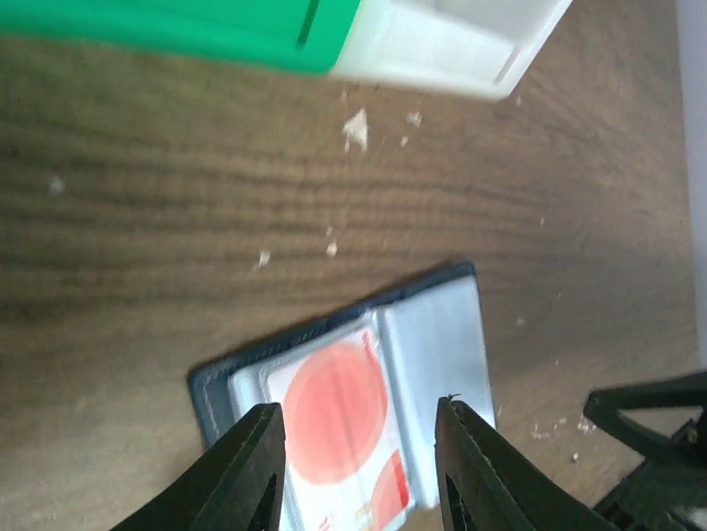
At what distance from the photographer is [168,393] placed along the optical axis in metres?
0.139

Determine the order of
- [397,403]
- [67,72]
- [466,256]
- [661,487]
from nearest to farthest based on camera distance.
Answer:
[67,72]
[661,487]
[397,403]
[466,256]

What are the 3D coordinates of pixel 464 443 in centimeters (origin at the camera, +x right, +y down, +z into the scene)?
(1.8, 2.9, 7.2)

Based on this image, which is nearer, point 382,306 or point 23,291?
point 23,291

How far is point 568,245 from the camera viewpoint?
33.8 centimetres

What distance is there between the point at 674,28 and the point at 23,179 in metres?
0.784

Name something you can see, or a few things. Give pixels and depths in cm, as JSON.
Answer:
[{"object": "red-spot card", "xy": [331, 412], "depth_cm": 16.8}, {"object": "holder", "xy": [436, 332], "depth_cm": 20.7}]

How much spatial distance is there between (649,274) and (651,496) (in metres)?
0.385

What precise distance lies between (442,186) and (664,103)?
0.493m

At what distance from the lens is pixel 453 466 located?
8.0 centimetres

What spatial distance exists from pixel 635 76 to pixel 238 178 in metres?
0.507

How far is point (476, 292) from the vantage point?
0.225 m

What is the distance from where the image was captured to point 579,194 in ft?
1.175

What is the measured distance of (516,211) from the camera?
289 millimetres

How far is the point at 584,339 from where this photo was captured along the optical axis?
1.145ft

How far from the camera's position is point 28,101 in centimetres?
11.9

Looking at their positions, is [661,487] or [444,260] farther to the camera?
[444,260]

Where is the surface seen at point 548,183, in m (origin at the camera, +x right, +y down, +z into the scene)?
(0.143, -0.065, 0.323)
